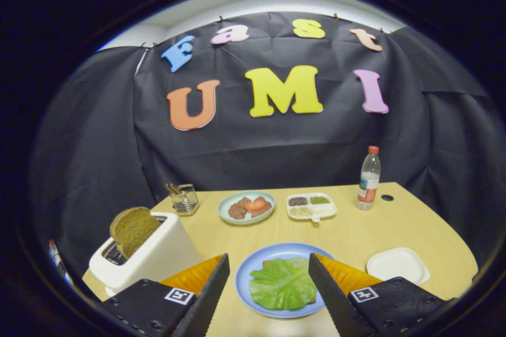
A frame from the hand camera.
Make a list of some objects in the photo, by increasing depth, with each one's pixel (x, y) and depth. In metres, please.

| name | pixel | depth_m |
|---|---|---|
| green lettuce leaf | [282, 284] | 0.242 |
| blue plate | [287, 250] | 0.340 |
| clear plastic bottle | [370, 173] | 0.430 |
| white divided tray | [309, 211] | 0.501 |
| metal wire basket | [185, 203] | 0.512 |
| tomato slice | [256, 205] | 0.547 |

